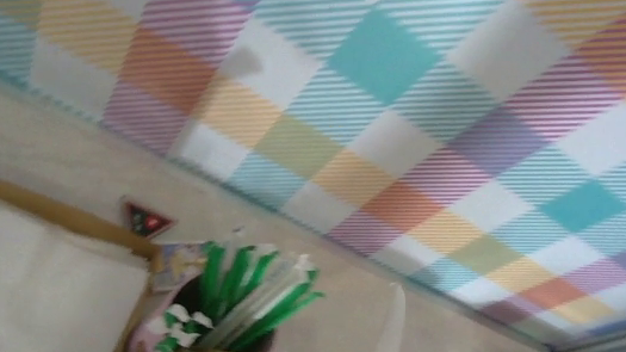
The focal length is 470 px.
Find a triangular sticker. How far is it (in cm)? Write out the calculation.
Pixel: (143, 220)
Edge pixels: (123, 211), (163, 231)
Span in the image = sqrt((163 - 123)**2 + (231 - 211)**2) = 45 px
Actual span ~ 5.1 cm
Distance = focal length * actual span / span in the image = 470 * 5.1 / 45 = 53.3 cm
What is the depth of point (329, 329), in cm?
66.4
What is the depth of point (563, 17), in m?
0.425
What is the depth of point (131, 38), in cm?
49.7
